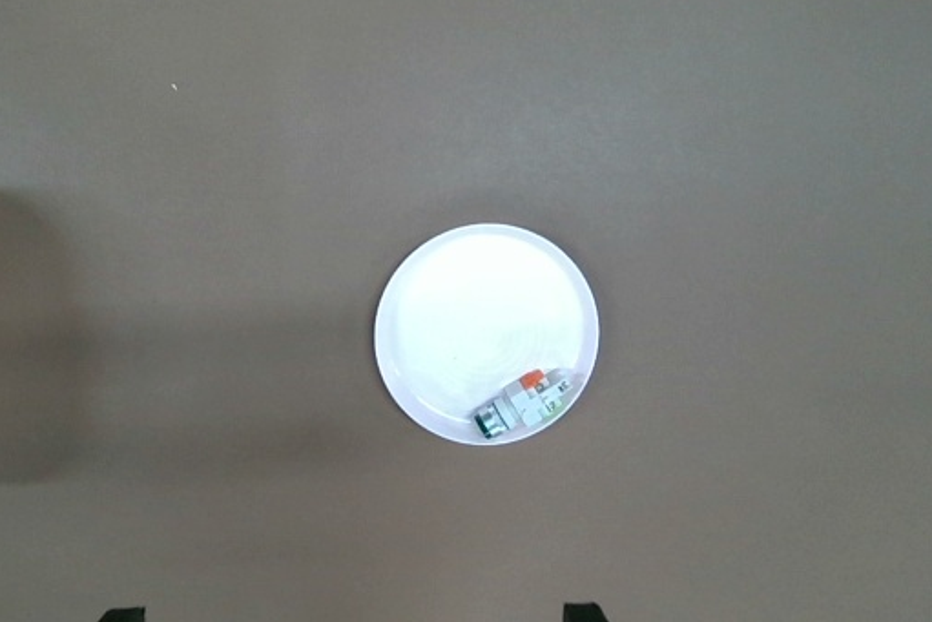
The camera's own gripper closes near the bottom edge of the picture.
<question>Tell me how far the end effector's fingertips are from the plate near 489,303. Use cm.</question>
<answer>~44.9 centimetres.</answer>
